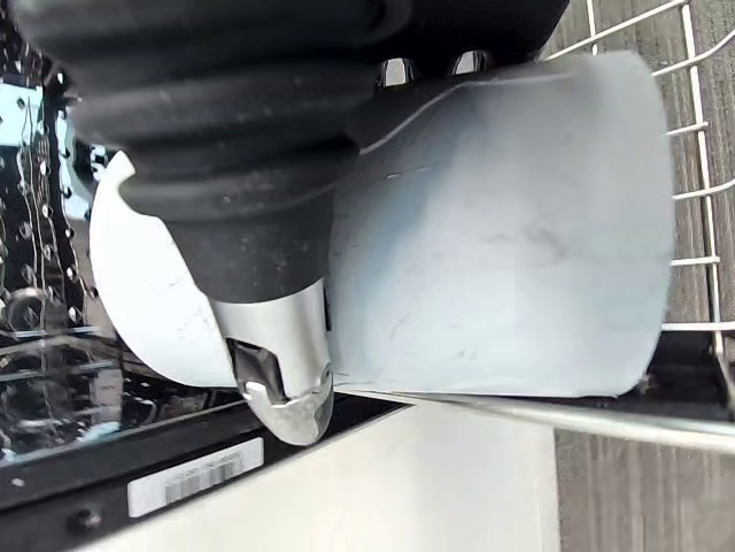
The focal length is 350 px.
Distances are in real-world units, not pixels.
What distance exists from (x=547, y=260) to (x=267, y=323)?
0.197 ft

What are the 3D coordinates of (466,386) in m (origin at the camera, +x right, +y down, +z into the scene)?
(0.027, 0.024, 0.087)

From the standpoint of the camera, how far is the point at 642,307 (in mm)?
70

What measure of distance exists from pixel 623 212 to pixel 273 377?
0.257ft

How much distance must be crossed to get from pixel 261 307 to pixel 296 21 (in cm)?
4.7

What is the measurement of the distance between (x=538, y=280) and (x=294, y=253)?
0.052m

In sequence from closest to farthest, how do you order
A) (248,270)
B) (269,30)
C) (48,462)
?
(269,30)
(248,270)
(48,462)

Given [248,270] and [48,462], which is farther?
[48,462]

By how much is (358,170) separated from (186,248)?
3.9 cm

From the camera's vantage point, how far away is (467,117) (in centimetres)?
7.3

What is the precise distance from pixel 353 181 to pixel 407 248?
0.74 inches

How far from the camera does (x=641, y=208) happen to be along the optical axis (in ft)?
0.222

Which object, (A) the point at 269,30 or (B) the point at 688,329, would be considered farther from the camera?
(B) the point at 688,329

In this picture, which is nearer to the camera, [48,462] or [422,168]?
[422,168]

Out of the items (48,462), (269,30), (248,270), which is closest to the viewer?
(269,30)

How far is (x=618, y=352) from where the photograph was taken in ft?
0.245

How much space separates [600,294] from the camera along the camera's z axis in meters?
0.072

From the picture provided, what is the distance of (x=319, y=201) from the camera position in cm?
6.4

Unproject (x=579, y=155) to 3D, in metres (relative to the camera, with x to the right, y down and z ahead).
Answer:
(0.044, -0.027, 0.068)

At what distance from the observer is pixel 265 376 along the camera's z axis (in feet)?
0.244

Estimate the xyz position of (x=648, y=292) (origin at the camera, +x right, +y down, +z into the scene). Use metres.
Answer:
(0.058, 0.000, 0.069)

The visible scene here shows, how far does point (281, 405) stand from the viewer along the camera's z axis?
7.7cm

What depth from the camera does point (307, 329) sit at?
2.85 inches
